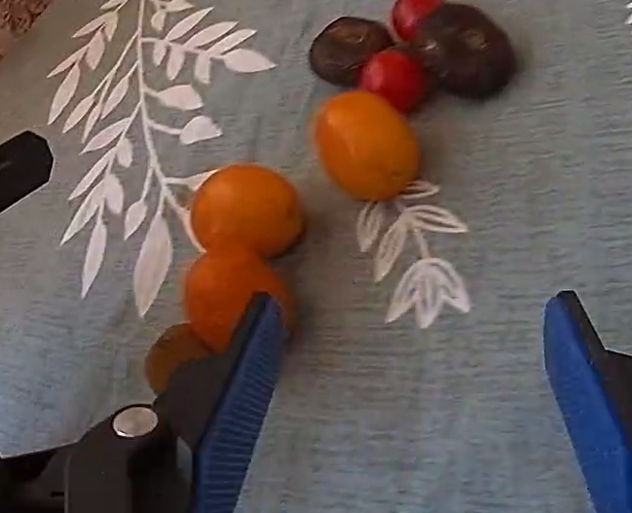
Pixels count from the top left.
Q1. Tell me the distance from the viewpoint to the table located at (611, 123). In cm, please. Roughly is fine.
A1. 20

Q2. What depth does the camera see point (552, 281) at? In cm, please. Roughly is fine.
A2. 18

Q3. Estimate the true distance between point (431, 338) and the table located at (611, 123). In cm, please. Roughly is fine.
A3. 10

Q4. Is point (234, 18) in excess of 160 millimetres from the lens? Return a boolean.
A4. True

